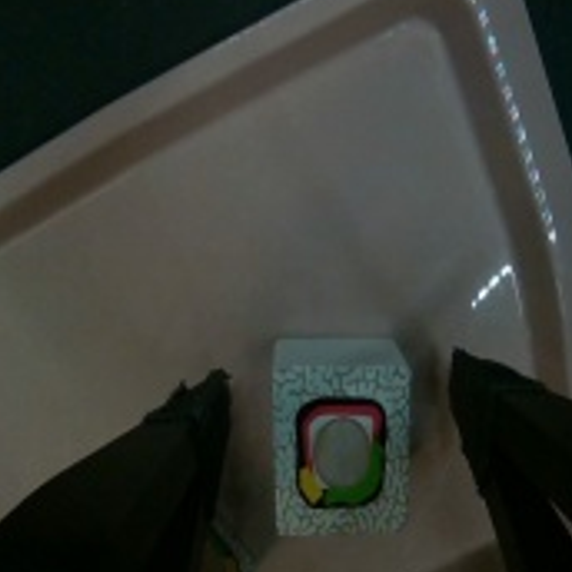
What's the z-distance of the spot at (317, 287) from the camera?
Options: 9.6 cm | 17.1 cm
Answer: 17.1 cm
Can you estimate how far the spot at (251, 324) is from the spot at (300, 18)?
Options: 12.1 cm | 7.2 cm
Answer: 7.2 cm
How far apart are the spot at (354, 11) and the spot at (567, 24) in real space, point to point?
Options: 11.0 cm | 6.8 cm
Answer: 6.8 cm
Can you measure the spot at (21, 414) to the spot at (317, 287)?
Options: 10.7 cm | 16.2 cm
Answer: 10.7 cm
